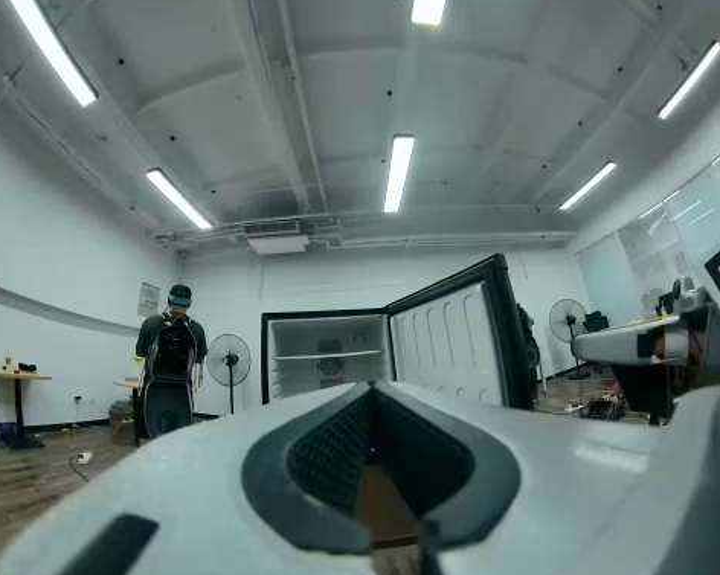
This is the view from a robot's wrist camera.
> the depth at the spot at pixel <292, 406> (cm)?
Its depth is about 8.5 centimetres.
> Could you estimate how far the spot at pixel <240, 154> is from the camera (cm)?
It's about 251.2 centimetres away.
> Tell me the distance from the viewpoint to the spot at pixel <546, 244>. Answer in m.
Estimated at 4.101 metres.
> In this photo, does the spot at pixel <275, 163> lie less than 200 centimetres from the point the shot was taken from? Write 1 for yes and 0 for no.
0
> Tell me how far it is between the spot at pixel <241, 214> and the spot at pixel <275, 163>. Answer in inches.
I get 53.5 inches.
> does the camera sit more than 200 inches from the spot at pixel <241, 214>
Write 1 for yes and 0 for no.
0
